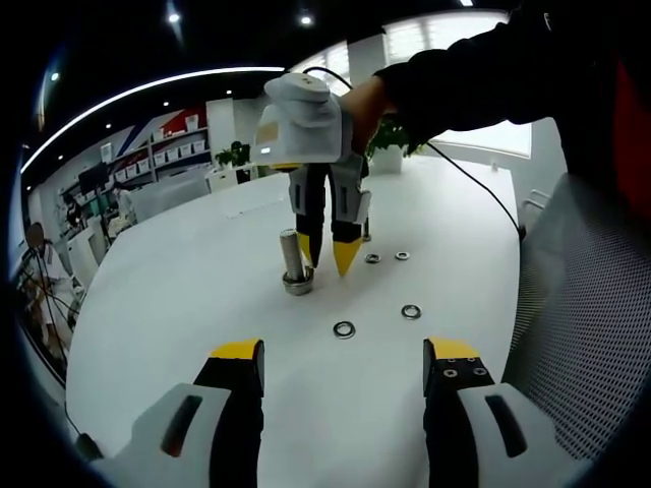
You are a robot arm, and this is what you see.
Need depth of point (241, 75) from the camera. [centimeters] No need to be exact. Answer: I'd say 363 centimeters.
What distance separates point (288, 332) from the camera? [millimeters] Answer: 185 millimeters from the camera.
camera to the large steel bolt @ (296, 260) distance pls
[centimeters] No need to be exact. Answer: I'd estimate 22 centimeters.
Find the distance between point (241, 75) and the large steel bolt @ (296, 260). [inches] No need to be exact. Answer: About 234 inches, straight-line.
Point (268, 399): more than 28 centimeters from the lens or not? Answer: No.
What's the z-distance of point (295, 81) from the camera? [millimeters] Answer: Estimated at 111 millimeters.
